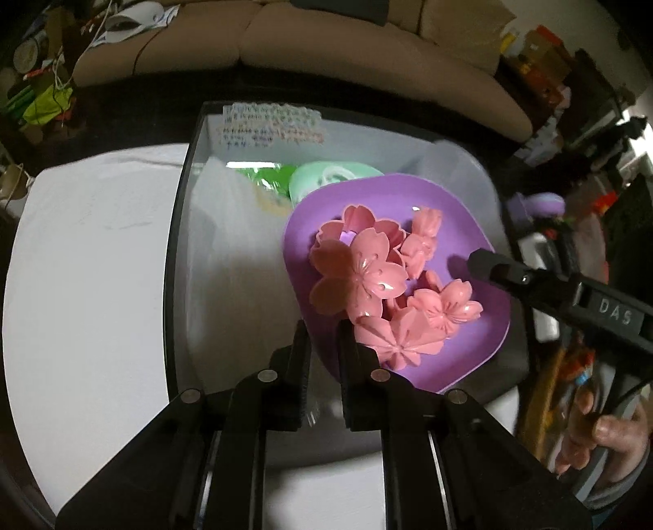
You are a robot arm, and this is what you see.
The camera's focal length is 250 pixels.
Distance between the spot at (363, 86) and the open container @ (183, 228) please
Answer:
703 mm
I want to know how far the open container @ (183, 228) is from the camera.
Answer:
Approximately 154 mm.
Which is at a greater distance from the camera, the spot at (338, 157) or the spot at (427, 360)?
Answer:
The spot at (338, 157) sits farther back.
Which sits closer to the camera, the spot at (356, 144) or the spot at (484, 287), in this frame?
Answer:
Going with the spot at (484, 287).
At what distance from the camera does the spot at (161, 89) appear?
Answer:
Maybe 495 mm.
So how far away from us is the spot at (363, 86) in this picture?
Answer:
Around 603 mm.
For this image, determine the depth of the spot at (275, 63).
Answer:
The depth is 511 mm.
